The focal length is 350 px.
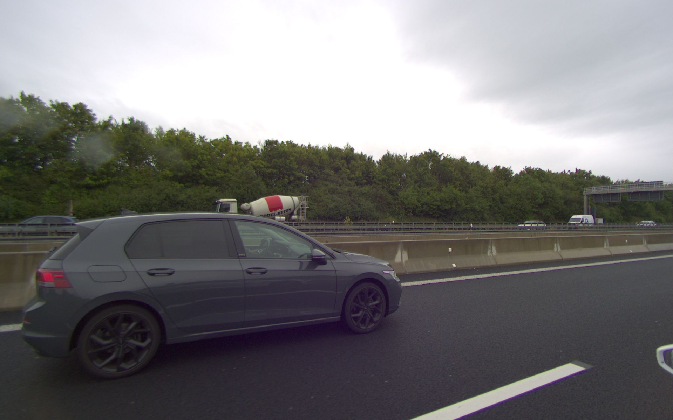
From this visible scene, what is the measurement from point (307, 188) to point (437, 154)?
1081 inches

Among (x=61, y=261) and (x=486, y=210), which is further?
(x=486, y=210)

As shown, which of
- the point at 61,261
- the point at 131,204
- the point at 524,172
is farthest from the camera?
the point at 524,172

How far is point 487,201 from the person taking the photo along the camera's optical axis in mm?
67462

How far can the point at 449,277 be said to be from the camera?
7.85m

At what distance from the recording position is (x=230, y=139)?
50.6 metres

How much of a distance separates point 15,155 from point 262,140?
2762cm

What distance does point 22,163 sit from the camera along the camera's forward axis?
34.9 m

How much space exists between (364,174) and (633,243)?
158 feet

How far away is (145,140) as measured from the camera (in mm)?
42565

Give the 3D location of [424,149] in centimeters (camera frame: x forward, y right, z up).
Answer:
(6386, 1575, 1112)

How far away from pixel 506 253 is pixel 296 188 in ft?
132

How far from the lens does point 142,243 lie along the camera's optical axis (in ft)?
14.4

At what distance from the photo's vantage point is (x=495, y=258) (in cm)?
1053

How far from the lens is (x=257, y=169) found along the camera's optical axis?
50574 millimetres

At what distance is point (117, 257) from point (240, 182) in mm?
43313

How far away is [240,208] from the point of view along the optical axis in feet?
100

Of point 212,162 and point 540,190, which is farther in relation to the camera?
point 540,190

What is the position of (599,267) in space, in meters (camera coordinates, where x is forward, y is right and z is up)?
(9.92, 7.50, -1.51)

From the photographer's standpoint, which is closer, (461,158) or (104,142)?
(104,142)

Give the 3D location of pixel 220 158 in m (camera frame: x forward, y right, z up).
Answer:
(49.55, -17.02, 7.53)

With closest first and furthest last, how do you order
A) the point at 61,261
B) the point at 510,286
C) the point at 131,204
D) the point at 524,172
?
the point at 61,261 → the point at 510,286 → the point at 131,204 → the point at 524,172

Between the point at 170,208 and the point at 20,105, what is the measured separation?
19912 mm
